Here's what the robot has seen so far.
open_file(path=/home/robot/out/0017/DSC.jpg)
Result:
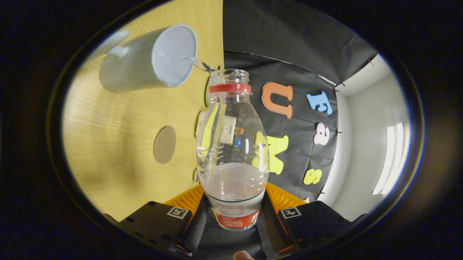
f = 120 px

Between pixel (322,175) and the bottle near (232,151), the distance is one hundred forty-seven centimetres.
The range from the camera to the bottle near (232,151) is eight centimetres.
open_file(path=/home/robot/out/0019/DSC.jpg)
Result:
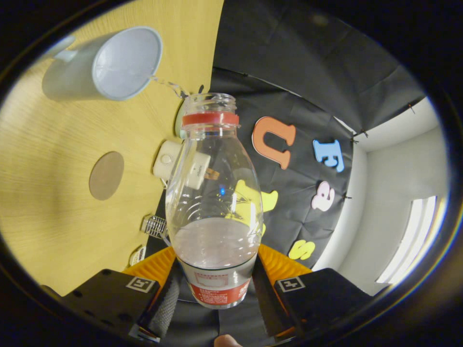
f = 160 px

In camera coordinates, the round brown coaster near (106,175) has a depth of twenty-one centimetres.
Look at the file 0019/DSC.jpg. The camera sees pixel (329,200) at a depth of one hundred ten centimetres.
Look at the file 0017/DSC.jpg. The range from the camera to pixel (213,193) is nine centimetres.
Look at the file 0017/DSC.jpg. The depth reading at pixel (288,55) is seventy-seven centimetres.
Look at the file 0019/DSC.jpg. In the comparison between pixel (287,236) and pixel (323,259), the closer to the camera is pixel (287,236).
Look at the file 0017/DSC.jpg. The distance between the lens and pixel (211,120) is nine centimetres.
